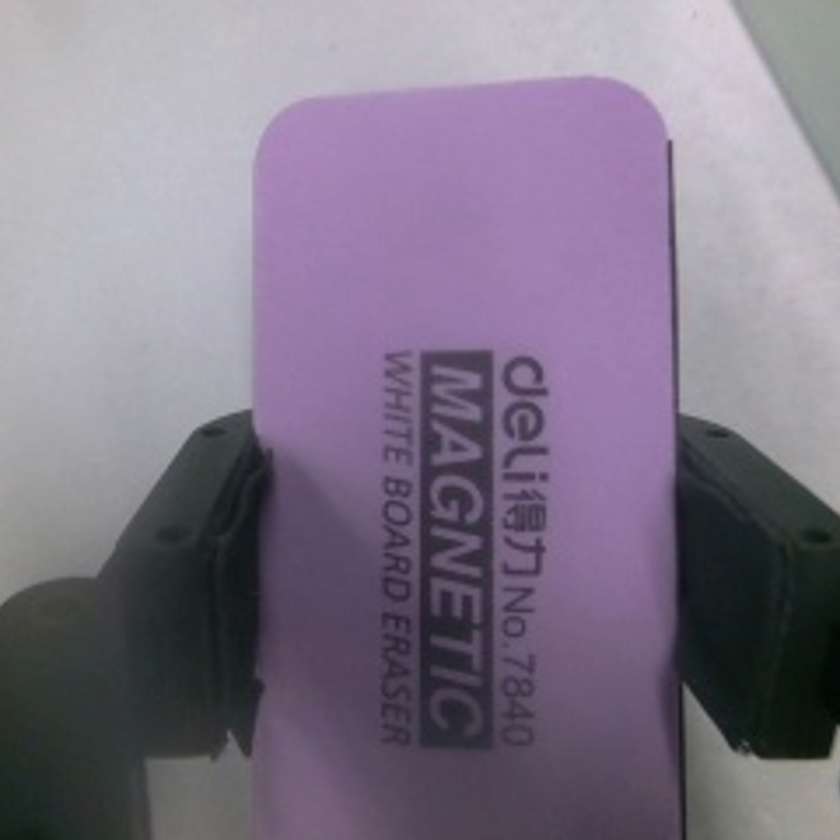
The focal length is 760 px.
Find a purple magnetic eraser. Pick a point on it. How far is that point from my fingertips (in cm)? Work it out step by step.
Where the fingertips would meet: pixel (446, 478), depth: about 11.2 cm
Purple magnetic eraser: pixel (467, 411), depth: about 8.8 cm
Ahead = object depth - fingertip depth = 8.8 - 11.2 = -2.4 cm
Right of the fingertips: about 0.0 cm
Down from the fingertips: about -0.9 cm
Distance = sqrt(ahead^2 + right^2 + down^2) = sqrt((-2.4)^2 + 0.0^2 + (-0.9)^2) = 2.6 cm
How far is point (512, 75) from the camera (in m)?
0.16
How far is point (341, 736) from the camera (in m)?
0.09
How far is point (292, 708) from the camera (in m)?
0.09
